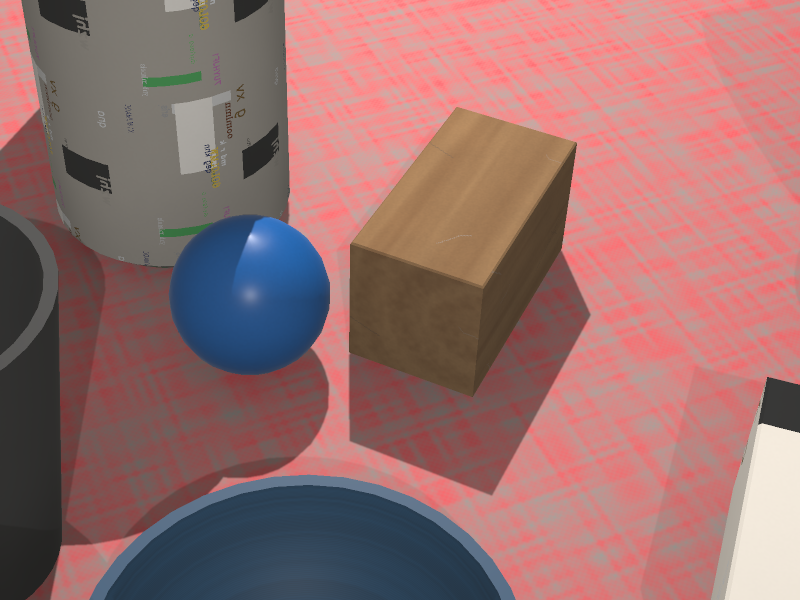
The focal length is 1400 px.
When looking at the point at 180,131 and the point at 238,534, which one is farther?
the point at 180,131

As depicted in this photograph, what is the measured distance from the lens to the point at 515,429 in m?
0.37

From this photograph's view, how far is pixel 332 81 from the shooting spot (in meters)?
0.48

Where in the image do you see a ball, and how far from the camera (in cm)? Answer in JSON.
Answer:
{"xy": [249, 294], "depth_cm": 35.2}

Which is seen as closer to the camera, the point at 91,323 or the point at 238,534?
the point at 238,534

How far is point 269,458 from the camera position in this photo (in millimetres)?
360

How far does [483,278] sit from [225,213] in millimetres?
86

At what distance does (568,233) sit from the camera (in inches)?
16.90

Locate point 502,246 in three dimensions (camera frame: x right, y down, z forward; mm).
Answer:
(26, -14, 361)

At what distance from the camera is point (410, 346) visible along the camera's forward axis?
37.5 cm

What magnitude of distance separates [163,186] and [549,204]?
0.11m

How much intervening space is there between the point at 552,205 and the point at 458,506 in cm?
9.3

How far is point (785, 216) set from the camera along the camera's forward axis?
43.9cm

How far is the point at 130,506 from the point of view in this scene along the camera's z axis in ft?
1.14

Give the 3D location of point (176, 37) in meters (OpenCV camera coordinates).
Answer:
(-0.056, -0.066, 0.353)

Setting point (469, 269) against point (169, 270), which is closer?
point (469, 269)

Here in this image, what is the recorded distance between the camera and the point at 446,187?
1.242 feet

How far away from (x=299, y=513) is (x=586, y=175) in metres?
0.18
